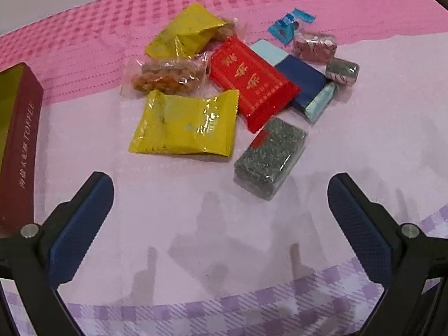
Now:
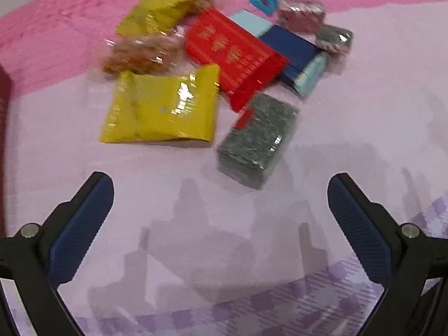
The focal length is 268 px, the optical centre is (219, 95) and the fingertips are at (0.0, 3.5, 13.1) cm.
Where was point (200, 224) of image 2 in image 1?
[215, 229]
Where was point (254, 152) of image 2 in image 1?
[266, 167]
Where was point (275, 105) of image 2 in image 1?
[286, 128]
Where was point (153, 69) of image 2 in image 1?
[180, 90]
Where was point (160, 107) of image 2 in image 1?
[186, 124]
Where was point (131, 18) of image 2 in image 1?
[160, 40]
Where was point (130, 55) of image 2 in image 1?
[159, 76]
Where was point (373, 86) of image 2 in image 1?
[376, 114]
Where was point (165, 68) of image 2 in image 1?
[190, 90]
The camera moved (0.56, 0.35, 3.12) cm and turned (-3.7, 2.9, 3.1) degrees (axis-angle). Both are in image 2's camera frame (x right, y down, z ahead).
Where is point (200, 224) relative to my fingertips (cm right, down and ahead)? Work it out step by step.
In image 1: (215, 229)
Lens distortion: too large to triangulate
Depth ≈ 16.5 cm
Right of the camera ≈ -1.2 cm
Down from the camera ≈ 8.7 cm
Offset = (right, down, depth) − fingertips = (-1.2, 8.7, 16.5) − (0.0, 3.5, 13.1) = (-1.2, 5.2, 3.4) cm
Between the fingers? no
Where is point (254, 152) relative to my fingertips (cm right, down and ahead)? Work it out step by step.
In image 1: (266, 167)
Lens distortion: small
Corrected for the turn = (266, 167) rotated by (3.7, -2.9, -3.1) degrees = (255, 146)
Parallax in y = 146 − 152 = -6 px, too small to triangulate
Depth ≈ 17.3 cm
Right of the camera = (x − centre x) × depth ÷ focal length = (254 − 219) × 17.3 ÷ 268 = 2.3 cm
Down from the camera = (y − centre y) × depth ÷ focal length = (152 − 95) × 17.3 ÷ 268 = 3.7 cm
Offset = (right, down, depth) − fingertips = (2.3, 3.7, 17.3) − (0.0, 3.5, 13.1) = (2.3, 0.2, 4.2) cm
Between the fingers? no
